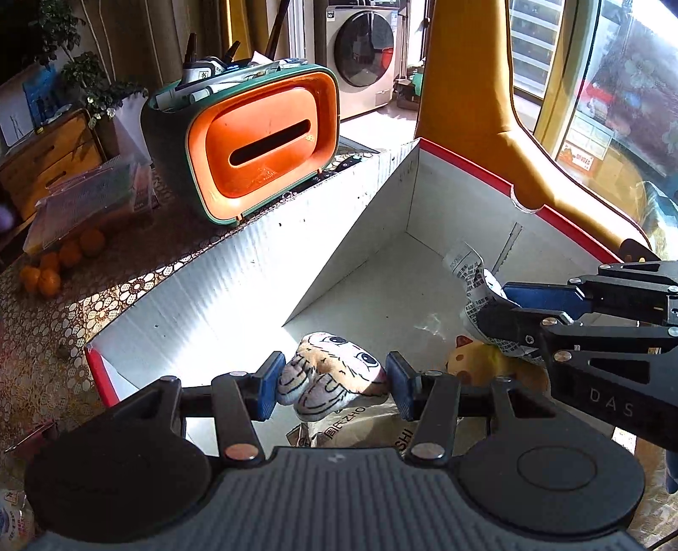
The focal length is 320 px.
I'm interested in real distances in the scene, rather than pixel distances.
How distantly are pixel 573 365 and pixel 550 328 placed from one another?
0.086 ft

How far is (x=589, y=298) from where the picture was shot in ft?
0.433

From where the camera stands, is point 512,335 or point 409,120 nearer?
point 512,335

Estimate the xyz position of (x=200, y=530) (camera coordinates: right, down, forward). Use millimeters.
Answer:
(-22, 40, 36)

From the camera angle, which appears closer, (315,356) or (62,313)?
(315,356)

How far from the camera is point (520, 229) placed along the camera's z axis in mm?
208

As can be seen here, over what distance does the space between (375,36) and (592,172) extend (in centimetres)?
156.3

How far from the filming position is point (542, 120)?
0.680 m

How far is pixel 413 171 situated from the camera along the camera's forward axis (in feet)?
0.824

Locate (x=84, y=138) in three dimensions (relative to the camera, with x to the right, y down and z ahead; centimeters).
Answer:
(-110.4, -63.4, 96.3)

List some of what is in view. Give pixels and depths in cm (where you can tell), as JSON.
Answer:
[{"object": "clear plastic case", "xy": [88, 198]}, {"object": "open white cardboard box", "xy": [254, 271], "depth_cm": 18.8}, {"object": "small plush tiger toy", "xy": [334, 371], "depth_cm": 12.3}, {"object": "lace tablecloth", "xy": [106, 271]}]

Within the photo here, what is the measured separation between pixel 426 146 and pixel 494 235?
0.090 metres

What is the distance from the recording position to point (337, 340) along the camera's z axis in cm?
13.9

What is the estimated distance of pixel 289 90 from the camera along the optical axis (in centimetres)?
26.5

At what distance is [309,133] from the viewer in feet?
1.040

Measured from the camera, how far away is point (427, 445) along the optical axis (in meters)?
0.061

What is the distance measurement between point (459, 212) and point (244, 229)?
0.573 ft

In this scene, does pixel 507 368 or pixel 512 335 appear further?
pixel 507 368
